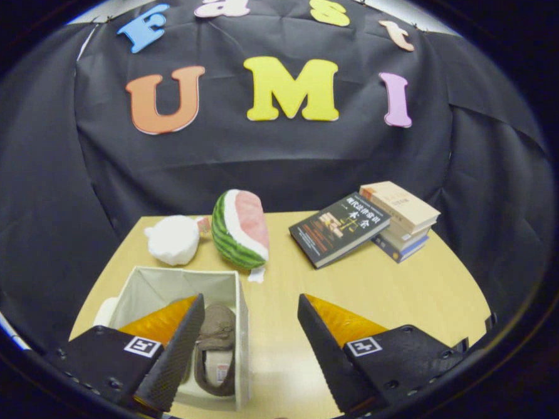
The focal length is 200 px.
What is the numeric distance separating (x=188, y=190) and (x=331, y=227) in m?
0.576

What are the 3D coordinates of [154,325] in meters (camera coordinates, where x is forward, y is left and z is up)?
(0.081, 0.071, -0.080)

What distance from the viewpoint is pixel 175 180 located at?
734mm

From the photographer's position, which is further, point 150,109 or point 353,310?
point 150,109

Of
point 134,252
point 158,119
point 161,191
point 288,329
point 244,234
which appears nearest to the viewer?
point 288,329

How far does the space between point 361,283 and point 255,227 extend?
32.1 centimetres

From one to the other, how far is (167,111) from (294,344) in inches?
35.78

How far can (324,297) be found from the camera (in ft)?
1.387

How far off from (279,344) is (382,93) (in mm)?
1038

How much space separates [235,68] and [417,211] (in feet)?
2.752

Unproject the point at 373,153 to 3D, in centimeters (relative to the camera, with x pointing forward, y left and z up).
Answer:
(79.1, -42.2, 28.1)

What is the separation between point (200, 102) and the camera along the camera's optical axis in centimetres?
60.1

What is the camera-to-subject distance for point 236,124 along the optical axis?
66.9cm

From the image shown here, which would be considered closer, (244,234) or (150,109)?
(244,234)

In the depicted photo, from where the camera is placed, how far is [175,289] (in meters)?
0.314

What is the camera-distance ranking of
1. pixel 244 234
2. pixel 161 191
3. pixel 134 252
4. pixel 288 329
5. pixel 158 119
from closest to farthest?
pixel 288 329 < pixel 244 234 < pixel 134 252 < pixel 158 119 < pixel 161 191

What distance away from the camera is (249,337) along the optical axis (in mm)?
327

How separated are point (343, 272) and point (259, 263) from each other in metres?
0.228

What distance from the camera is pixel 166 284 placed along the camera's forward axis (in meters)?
0.303

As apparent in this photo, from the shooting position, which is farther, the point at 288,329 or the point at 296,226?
the point at 296,226

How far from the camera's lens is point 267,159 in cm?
75.0

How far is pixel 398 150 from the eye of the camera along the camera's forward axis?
79.5 centimetres

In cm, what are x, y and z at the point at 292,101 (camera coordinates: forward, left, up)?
(64.9, -6.1, 45.7)
